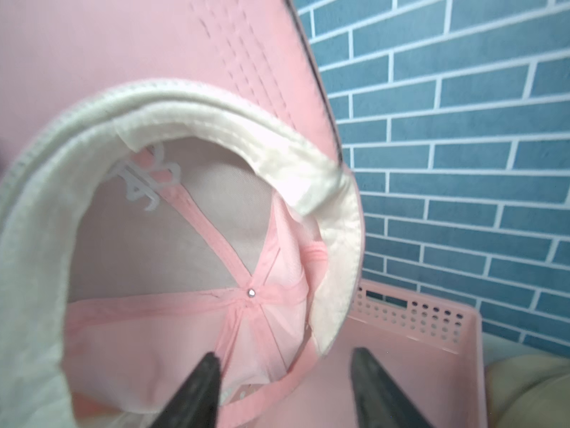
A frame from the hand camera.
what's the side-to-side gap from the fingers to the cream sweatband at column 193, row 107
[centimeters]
From here, 3.5 centimeters left.
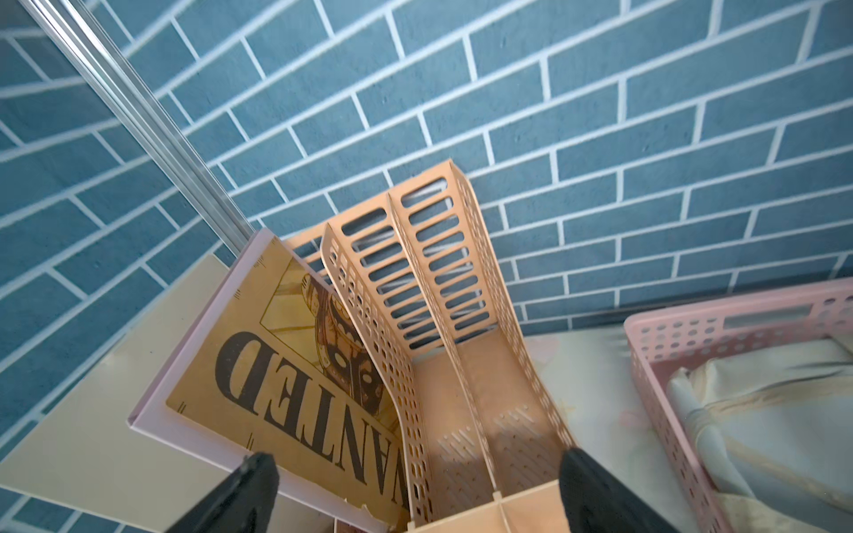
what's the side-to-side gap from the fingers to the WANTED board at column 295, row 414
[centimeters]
From here, 9.8 centimeters left.
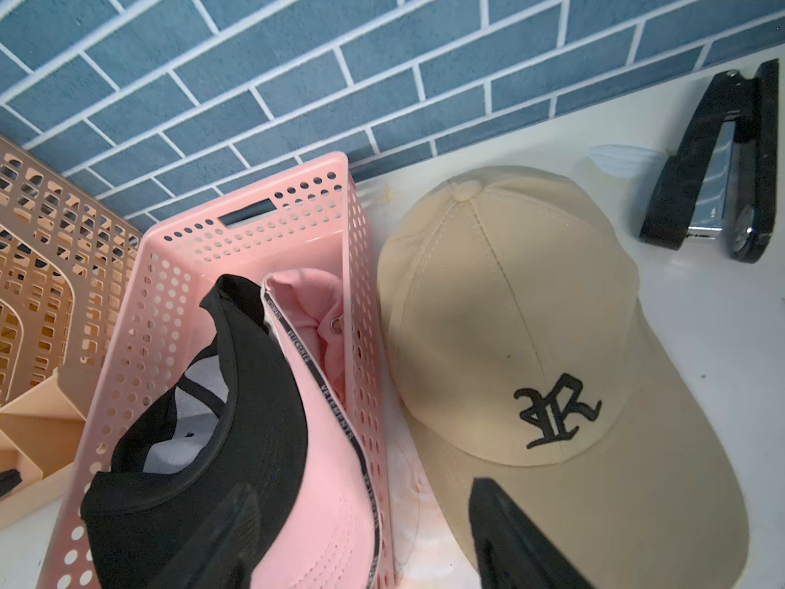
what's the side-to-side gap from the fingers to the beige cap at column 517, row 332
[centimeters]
From here, 9.1 centimeters right.
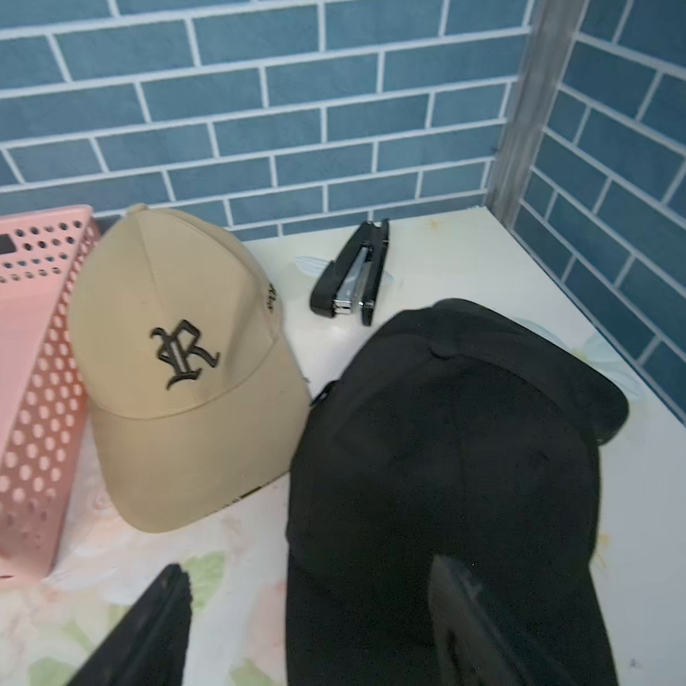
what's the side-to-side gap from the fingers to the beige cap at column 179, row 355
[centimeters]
From here, 9.2 centimeters left.
